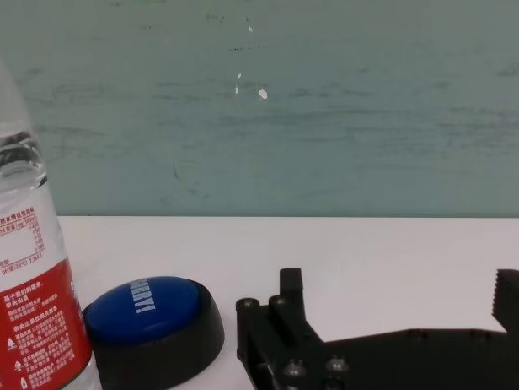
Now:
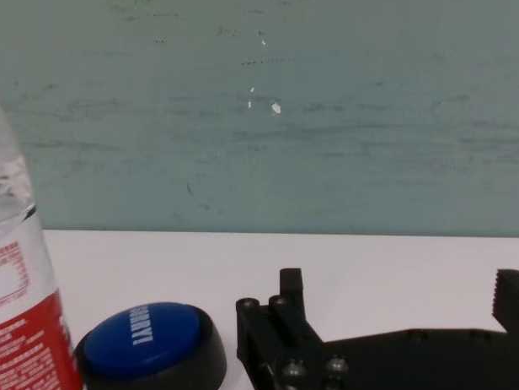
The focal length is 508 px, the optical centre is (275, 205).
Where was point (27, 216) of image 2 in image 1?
[40, 184]
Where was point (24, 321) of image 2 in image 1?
[40, 283]
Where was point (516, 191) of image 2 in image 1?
[492, 173]
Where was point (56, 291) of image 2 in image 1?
[67, 258]
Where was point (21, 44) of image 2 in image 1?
[6, 29]
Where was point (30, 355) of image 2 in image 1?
[46, 317]
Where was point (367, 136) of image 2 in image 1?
[352, 121]
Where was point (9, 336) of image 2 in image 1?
[26, 297]
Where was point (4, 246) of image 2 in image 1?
[21, 210]
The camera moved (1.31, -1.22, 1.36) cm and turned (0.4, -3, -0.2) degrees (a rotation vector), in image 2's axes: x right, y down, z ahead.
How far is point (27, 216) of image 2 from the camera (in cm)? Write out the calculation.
Same point in image 1: (40, 184)
Lens distortion: small
Corrected for the turn = (40, 184) rotated by (-0.4, 3, 0.2) degrees = (72, 187)
Disparity in x = 72 - 27 = 45 px
Pixels from centre = 72 - 275 = -203 px
Depth = (focal length * move right - pixels from centre * move ahead) / disparity = (508 * 1.31 - (-203) * 1.36) / 45 = (665.48 - (-276.08)) / 45 = 941.56 / 45 = 20.9 cm
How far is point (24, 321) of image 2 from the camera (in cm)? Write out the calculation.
Same point in image 1: (40, 283)
Lens distortion: small
Corrected for the turn = (40, 283) rotated by (-0.4, 3, 0.2) degrees = (71, 284)
Disparity in x = 71 - 24 = 47 px
Pixels from centre = 71 - 275 = -204 px
Depth = (focal length * move right - pixels from centre * move ahead) / disparity = (508 * 1.31 - (-204) * 1.36) / 47 = (665.48 - (-277.44)) / 47 = 942.92 / 47 = 20.1 cm
